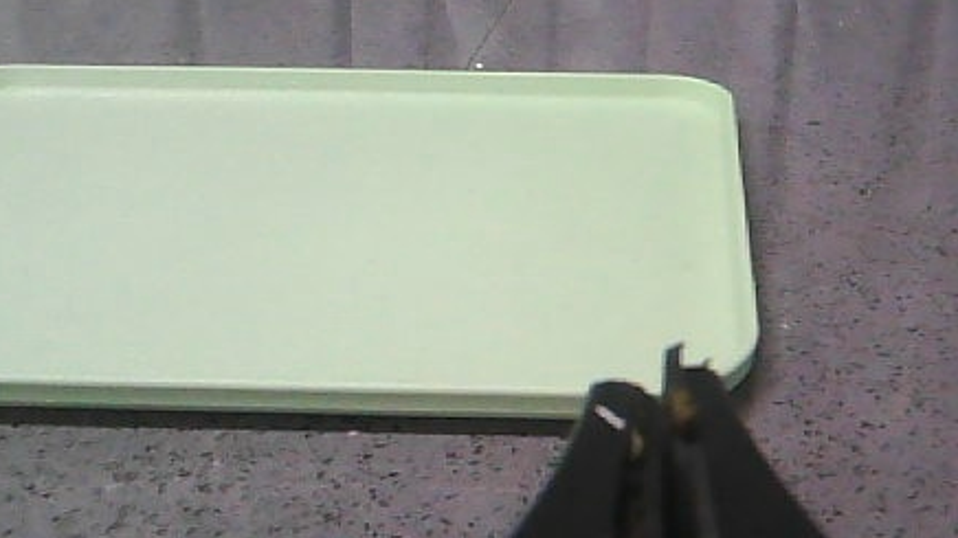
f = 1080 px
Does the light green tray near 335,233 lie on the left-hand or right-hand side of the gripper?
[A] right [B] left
B
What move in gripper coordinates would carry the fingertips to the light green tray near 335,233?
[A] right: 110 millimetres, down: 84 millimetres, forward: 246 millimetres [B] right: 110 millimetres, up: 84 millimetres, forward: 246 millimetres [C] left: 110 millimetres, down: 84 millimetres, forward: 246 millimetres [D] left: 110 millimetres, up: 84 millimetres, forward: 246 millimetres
C
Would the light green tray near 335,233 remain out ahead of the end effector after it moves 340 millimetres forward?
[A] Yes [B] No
B
